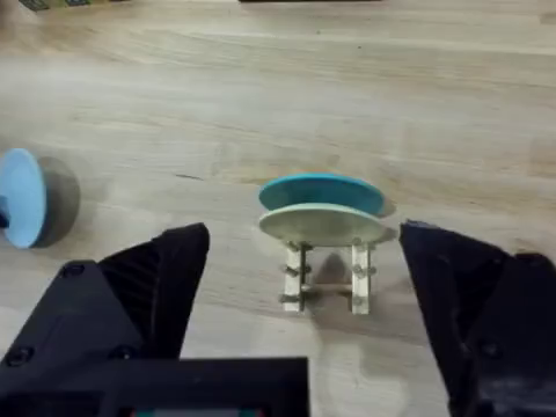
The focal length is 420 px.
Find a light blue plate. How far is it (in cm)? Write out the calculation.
Location: (20, 189)
Opposite edges: (21, 150), (21, 247)
Size in pixels = 247 - 150 = 97 px
Real size: about 11.5 cm
Distance = focal length * real size / size in pixels = 420 * 11.5 / 97 = 49.8 cm
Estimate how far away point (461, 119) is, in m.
0.448
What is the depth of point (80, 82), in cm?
54.1
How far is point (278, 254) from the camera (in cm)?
45.0
